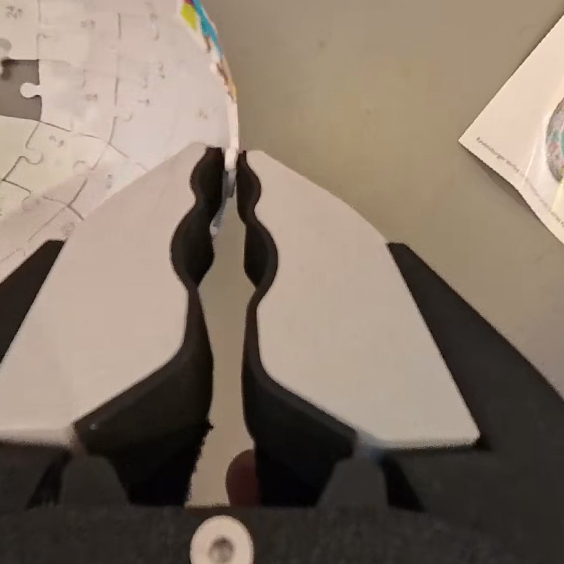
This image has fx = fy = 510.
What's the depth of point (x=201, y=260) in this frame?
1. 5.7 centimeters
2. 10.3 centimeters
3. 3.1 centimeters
2.

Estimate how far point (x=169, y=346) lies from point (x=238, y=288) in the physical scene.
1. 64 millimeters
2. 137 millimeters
2.

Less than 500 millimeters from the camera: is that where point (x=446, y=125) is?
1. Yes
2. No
1.

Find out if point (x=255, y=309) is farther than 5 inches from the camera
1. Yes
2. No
2.

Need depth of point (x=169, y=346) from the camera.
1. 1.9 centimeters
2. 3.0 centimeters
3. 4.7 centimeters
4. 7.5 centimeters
4.

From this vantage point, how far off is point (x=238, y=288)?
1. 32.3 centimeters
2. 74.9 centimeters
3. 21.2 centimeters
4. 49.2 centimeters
3.

